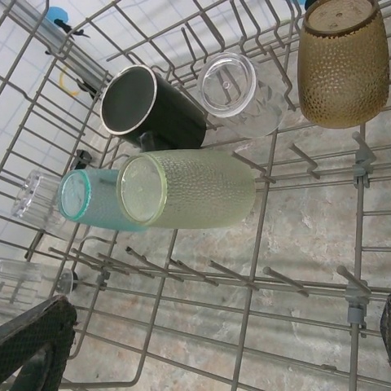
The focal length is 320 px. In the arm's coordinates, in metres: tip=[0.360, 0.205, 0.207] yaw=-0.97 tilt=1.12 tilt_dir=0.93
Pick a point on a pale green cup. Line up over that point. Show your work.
Pale green cup: at (192, 189)
Where the gripper would land: (375, 361)
Offset right in the image ≈ -0.085 m
Offset up in the image ≈ 0.119 m
Image right, in the arm's axes = (cos(yaw), sin(yaw)) = (cos(-0.97), sin(-0.97)) = (0.565, -0.825)
Image up, in the arm's axes = (-sin(yaw), cos(yaw)) = (0.825, 0.565)
Move = offset right · image right + offset up · image up = -0.085 · (0.565, -0.825) + 0.119 · (0.825, 0.565) = (0.050, 0.137) m
Target = tip + move = (0.360, 0.205) + (0.050, 0.137) = (0.410, 0.342) m
Length of the move = √(0.050² + 0.137²) = 0.146 m
Lined up already (within 0.02 m)? 0.146 ≥ 0.02, so no
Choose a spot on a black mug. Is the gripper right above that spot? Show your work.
Black mug: at (155, 106)
Where the gripper would land: (375, 361)
Offset right in the image ≈ -0.125 m
Offset up in the image ≈ 0.224 m
Image right, in the arm's axes = (cos(yaw), sin(yaw)) = (cos(-0.97), sin(-0.97)) = (0.565, -0.825)
Image up, in the arm's axes = (-sin(yaw), cos(yaw)) = (0.825, 0.565)
Move = offset right · image right + offset up · image up = -0.125 · (0.565, -0.825) + 0.224 · (0.825, 0.565) = (0.114, 0.230) m
Target = tip + move = (0.360, 0.205) + (0.114, 0.230) = (0.474, 0.435) m
Length of the move = √(0.114² + 0.230²) = 0.257 m
Lined up (within 0.02 m)? 0.257 ≥ 0.02, so no
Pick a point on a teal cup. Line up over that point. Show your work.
Teal cup: at (86, 200)
Where the gripper would land: (375, 361)
Offset right in the image ≈ -0.214 m
Offset up in the image ≈ 0.146 m
Image right, in the arm's axes = (cos(yaw), sin(yaw)) = (cos(-0.97), sin(-0.97)) = (0.565, -0.825)
Image up, in the arm's axes = (-sin(yaw), cos(yaw)) = (0.825, 0.565)
Move = offset right · image right + offset up · image up = -0.214 · (0.565, -0.825) + 0.146 · (0.825, 0.565) = (0.000, 0.259) m
Target = tip + move = (0.360, 0.205) + (0.000, 0.259) = (0.360, 0.464) m
Length of the move = √(0.000² + 0.259²) = 0.259 m
Lined up already (within 0.02 m)? 0.259 ≥ 0.02, so no
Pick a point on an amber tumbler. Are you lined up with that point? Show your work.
Amber tumbler: at (343, 61)
Where the gripper would land: (375, 361)
Offset right in the image ≈ 0.047 m (measured parallel to the ground, though from here the point appears left of the landing spot)
Offset up in the image ≈ 0.174 m
Image right, in the arm's axes = (cos(yaw), sin(yaw)) = (cos(-0.97), sin(-0.97)) = (0.565, -0.825)
Image up, in the arm's axes = (-sin(yaw), cos(yaw)) = (0.825, 0.565)
Move = offset right · image right + offset up · image up = 0.047 · (0.565, -0.825) + 0.174 · (0.825, 0.565) = (0.170, 0.060) m
Target = tip + move = (0.360, 0.205) + (0.170, 0.060) = (0.530, 0.265) m
Length of the move = √(0.170² + 0.060²) = 0.180 m
Lined up (within 0.02 m)? 0.180 ≥ 0.02, so no
